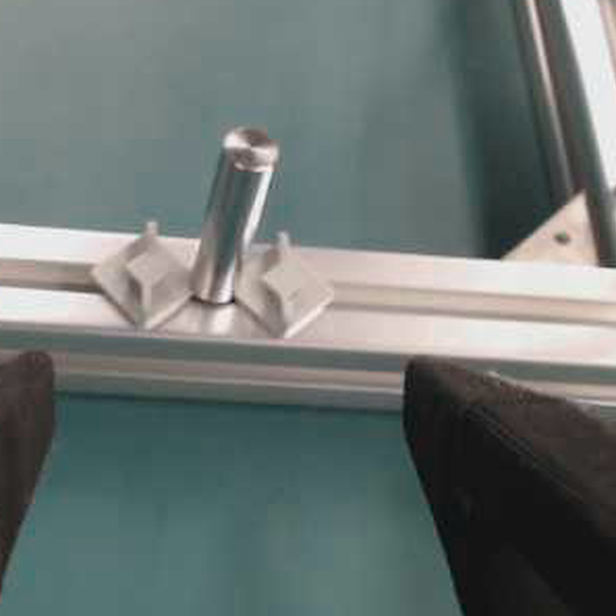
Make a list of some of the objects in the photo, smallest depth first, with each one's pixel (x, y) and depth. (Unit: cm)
- silver metal rod: [249, 158], 27.8 cm
- gray plastic clip: [146, 281], 31.7 cm
- gray plastic clip: [276, 287], 32.0 cm

